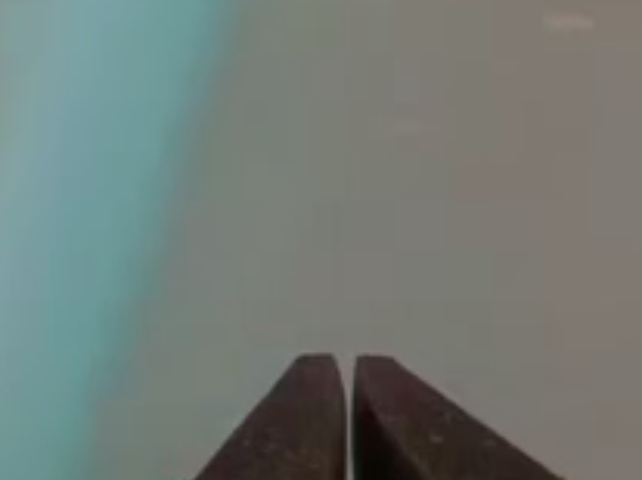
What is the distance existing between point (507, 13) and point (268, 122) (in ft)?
0.163

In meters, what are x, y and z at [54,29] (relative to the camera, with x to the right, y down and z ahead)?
(-0.055, -0.043, 0.203)

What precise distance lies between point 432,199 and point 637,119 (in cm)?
3.9

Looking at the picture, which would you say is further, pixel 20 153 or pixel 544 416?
pixel 20 153

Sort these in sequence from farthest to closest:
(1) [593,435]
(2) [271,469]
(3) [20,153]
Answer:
1. (3) [20,153]
2. (1) [593,435]
3. (2) [271,469]

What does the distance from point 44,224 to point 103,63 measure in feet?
0.117

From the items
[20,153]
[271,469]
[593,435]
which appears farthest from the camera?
[20,153]

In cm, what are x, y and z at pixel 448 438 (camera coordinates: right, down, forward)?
(1.0, 1.6, 8.4)

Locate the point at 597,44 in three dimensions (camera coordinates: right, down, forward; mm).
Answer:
(50, -36, 188)

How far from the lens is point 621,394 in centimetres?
16.4

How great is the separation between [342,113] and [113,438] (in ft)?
0.237

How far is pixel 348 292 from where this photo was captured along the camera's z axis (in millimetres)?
176

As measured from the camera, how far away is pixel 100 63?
0.199m

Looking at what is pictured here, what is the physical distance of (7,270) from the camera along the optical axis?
185 mm

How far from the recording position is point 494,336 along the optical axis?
0.170 metres

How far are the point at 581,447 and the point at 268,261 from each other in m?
0.061

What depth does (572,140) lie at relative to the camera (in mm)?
182

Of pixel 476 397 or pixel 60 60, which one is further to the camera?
pixel 60 60

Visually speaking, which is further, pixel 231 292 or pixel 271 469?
pixel 231 292

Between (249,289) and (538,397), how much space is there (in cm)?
5.2

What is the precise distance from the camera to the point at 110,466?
16.9 cm

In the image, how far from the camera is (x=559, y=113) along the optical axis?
18.4cm

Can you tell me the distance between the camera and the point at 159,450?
17.0 cm
